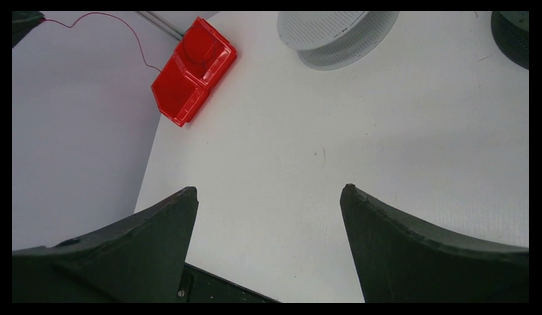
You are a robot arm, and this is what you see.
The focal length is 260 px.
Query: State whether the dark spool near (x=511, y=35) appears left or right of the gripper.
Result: right
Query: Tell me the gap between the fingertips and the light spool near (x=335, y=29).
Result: 331 mm
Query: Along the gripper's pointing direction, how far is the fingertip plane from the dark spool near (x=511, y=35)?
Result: 217 mm
